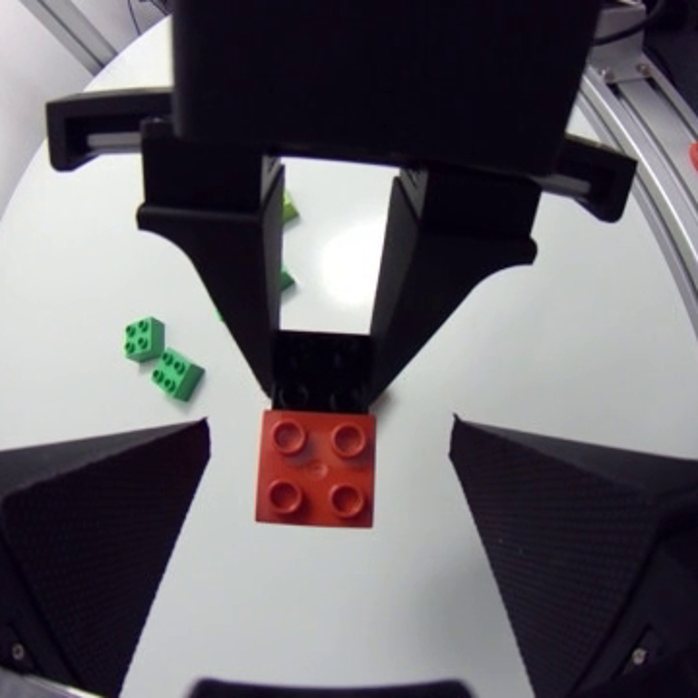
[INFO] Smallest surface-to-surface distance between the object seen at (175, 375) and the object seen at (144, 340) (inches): 0.8
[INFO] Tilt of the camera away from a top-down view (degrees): 25
